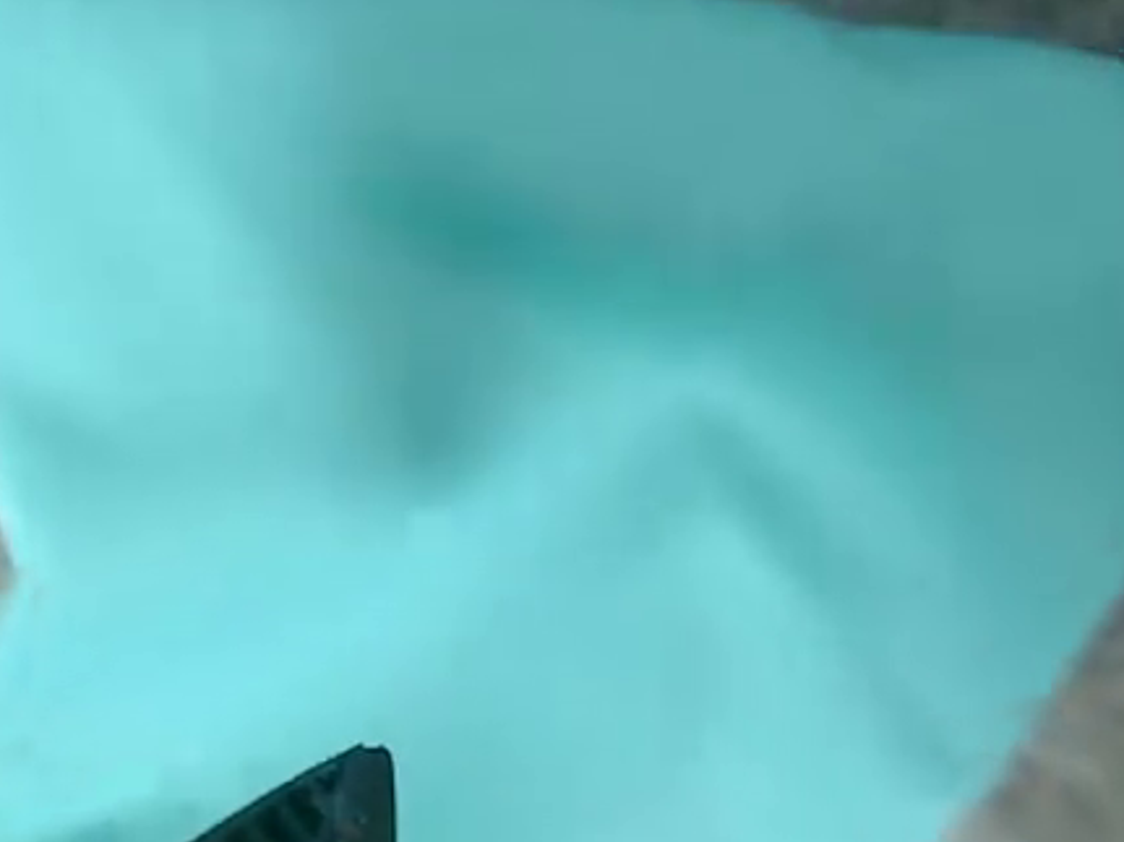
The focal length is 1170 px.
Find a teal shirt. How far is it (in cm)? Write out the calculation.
Pixel: (530, 488)
Edge pixels: (13, 569), (1115, 597)
Span in the image = sqrt((1115 - 13)^2 + (597 - 569)^2) = 1102 px
Physical span: about 16.6 cm
Distance from the camera = focal length * physical span / span in the image = 1170 * 16.6 / 1102 = 17.6 cm
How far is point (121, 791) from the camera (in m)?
0.197
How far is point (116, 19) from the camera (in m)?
0.156
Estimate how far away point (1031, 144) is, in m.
0.151
